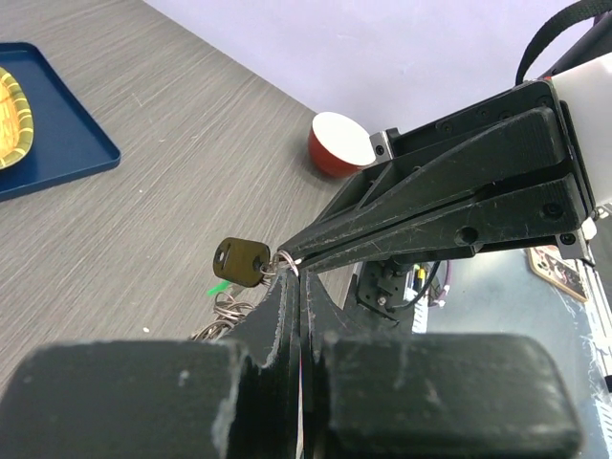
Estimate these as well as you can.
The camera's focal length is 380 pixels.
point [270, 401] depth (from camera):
5.0cm
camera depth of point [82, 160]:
43.5cm
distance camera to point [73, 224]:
38.9cm
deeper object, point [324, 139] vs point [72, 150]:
point [324, 139]
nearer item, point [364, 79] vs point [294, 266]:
point [294, 266]
